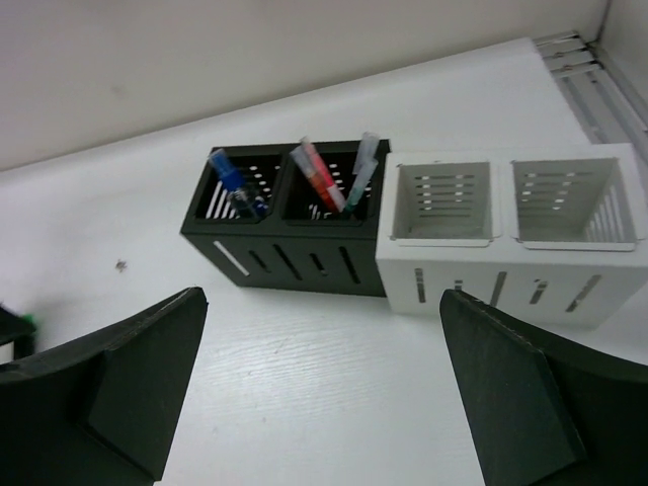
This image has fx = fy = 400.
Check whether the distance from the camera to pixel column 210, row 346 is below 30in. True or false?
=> true
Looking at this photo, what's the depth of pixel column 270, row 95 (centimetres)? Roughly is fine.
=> ~63cm
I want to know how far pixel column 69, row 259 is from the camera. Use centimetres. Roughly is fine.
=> ~58cm
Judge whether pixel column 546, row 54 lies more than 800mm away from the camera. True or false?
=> false
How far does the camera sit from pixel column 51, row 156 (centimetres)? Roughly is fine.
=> ~72cm
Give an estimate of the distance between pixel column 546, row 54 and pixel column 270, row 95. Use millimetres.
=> ~406mm
